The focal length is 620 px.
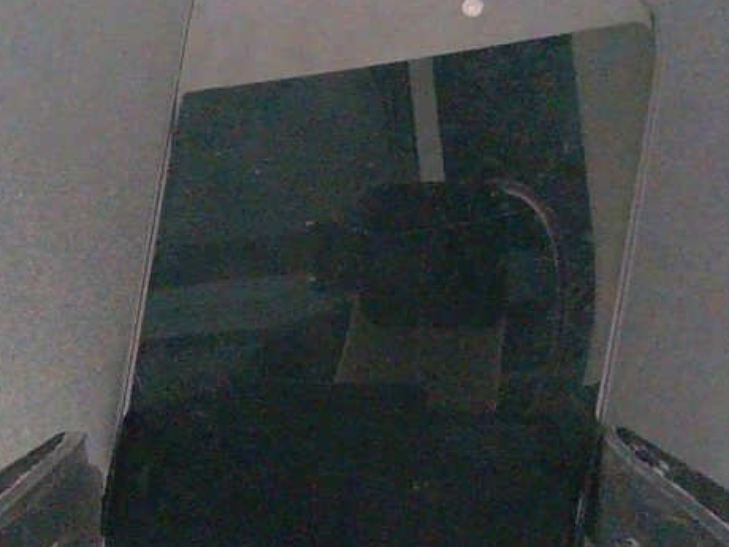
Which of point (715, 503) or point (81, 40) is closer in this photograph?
point (715, 503)

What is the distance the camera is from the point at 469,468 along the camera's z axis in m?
0.088

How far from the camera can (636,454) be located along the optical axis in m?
0.084

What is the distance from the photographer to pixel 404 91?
9.1cm

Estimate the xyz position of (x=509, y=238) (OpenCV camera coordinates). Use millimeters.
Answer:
(21, -5, 91)

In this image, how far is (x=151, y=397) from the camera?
91 mm

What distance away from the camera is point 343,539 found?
0.087m

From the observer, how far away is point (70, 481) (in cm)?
8.3

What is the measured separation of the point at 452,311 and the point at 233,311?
32 mm

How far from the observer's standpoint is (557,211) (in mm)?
91

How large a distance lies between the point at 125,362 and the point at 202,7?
2.29 inches

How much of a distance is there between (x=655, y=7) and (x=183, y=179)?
3.15 inches

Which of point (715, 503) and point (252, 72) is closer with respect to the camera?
point (715, 503)

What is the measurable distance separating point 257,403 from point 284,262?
2.1cm

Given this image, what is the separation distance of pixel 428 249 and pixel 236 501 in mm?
45

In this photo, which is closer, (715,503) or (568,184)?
(715,503)

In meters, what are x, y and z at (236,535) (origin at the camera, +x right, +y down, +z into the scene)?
(-0.018, 0.037, 0.088)

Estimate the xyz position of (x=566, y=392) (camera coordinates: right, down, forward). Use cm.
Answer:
(2.8, 1.7, 9.0)

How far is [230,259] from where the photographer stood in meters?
0.091

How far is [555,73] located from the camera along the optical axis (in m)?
0.091

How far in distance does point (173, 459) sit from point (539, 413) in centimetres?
5.3
